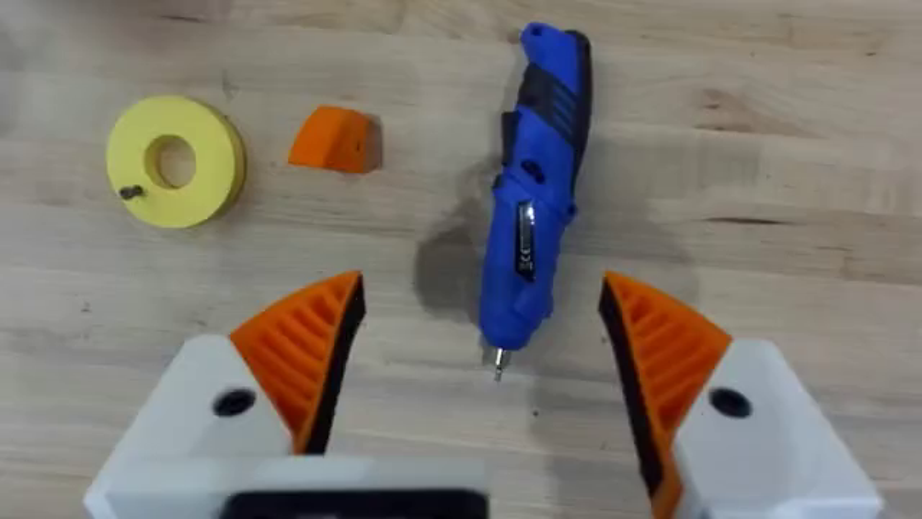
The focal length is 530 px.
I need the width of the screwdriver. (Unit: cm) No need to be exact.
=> 5
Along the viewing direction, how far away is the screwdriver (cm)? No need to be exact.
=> 32
